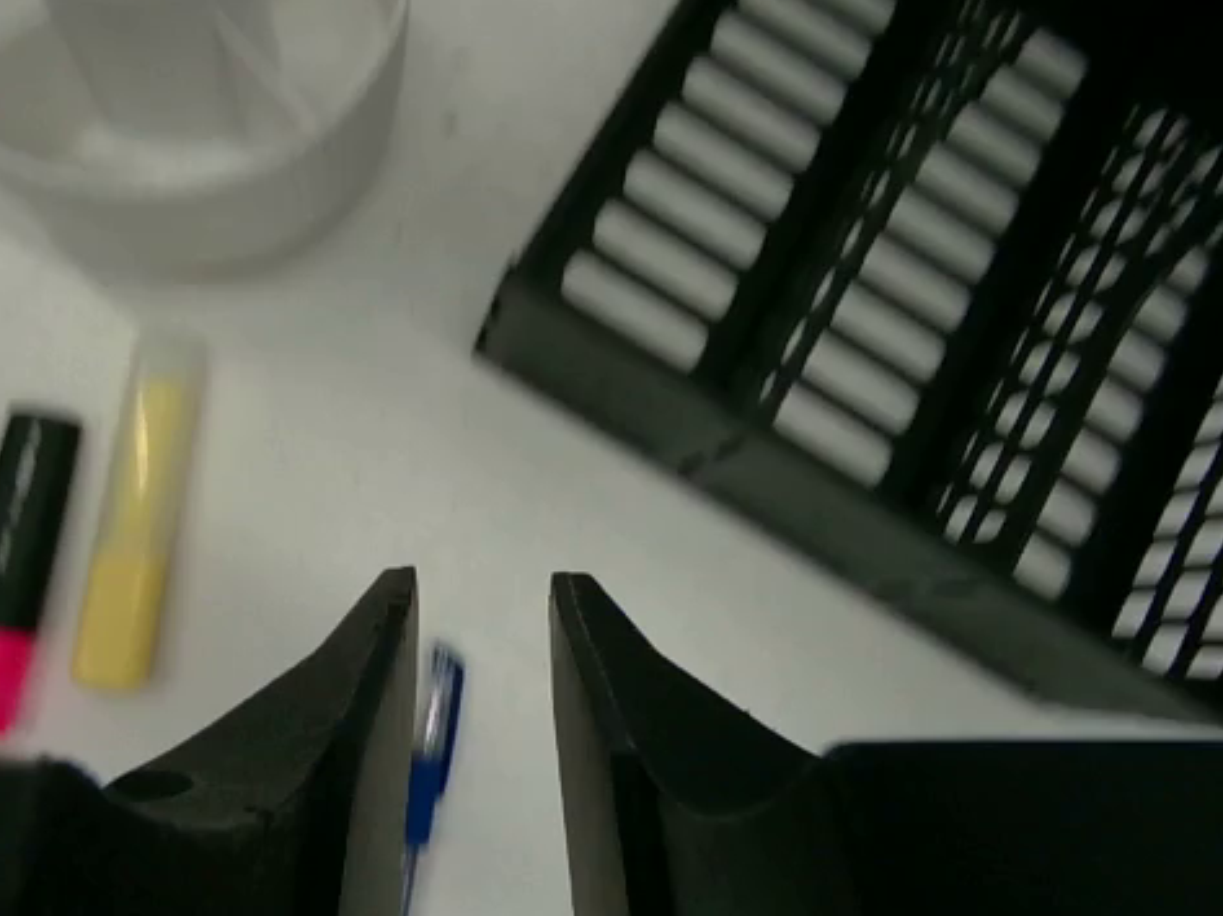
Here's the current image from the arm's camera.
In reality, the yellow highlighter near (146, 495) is 1.0 inches wide.
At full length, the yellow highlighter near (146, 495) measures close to 4.6 inches.
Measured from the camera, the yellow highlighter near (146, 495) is 13.0 inches away.
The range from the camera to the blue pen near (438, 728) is 13.5 inches.
